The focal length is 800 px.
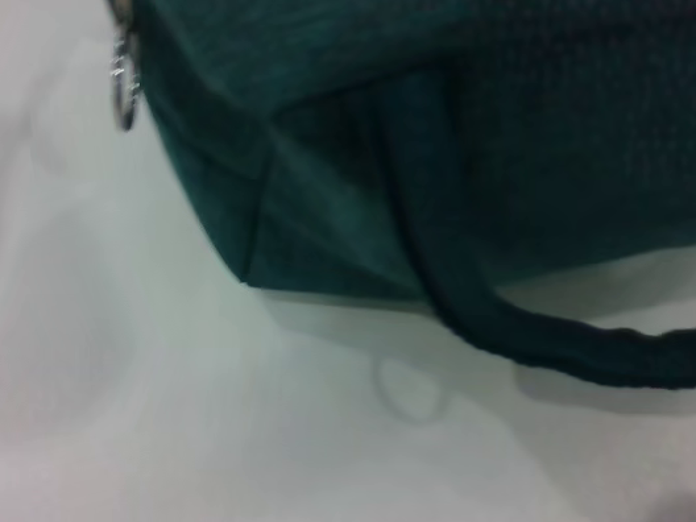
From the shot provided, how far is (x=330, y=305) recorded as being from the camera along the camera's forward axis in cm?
30.5

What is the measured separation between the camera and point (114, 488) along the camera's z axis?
0.278 m

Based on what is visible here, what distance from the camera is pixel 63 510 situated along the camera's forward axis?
27.6 centimetres

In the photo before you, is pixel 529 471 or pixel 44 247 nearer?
pixel 529 471

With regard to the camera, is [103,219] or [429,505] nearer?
[429,505]

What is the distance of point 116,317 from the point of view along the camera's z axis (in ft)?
1.036

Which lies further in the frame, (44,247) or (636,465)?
(44,247)

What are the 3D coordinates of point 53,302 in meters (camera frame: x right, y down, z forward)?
(-0.117, 0.016, 0.323)

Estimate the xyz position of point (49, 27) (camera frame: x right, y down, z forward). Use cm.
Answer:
(-15.7, -12.3, 42.6)

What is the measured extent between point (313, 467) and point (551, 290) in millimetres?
107

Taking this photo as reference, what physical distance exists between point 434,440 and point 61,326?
0.152 m

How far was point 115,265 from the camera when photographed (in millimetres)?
329

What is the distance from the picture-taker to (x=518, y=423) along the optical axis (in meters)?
0.271

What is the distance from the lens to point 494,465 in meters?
0.264

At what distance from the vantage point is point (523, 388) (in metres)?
0.278

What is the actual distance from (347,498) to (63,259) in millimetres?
158

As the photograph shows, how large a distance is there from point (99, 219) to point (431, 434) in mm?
171
